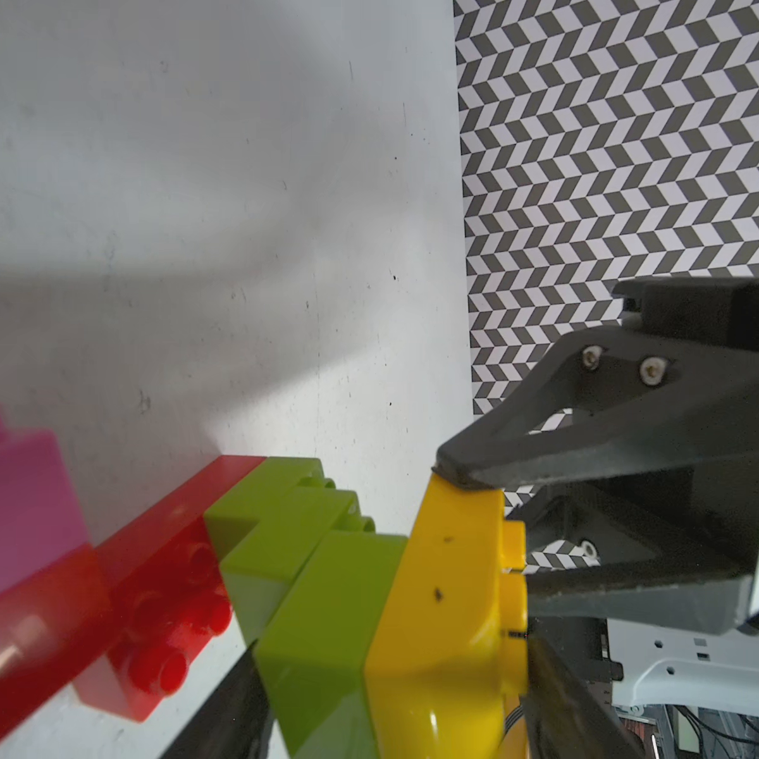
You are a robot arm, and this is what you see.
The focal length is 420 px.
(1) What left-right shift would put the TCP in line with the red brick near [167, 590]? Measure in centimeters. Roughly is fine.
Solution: 5 centimeters left
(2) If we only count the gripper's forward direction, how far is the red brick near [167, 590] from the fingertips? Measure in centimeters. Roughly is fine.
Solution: About 1 centimeter
